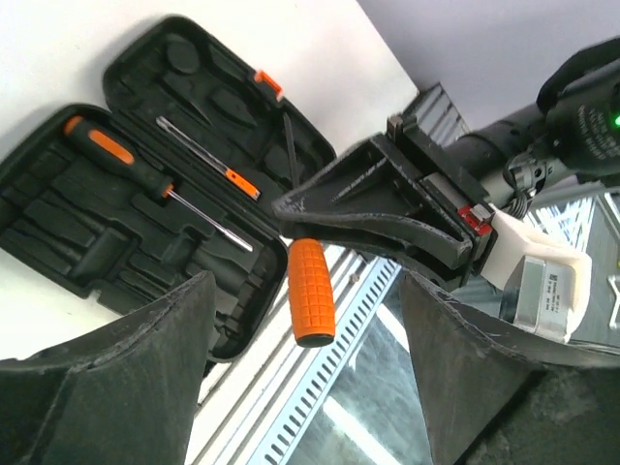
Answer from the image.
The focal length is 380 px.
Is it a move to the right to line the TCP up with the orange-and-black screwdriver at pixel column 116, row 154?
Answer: No
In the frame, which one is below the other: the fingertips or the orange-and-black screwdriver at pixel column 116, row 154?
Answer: The fingertips
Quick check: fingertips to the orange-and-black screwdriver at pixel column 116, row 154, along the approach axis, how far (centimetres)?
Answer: 18.4
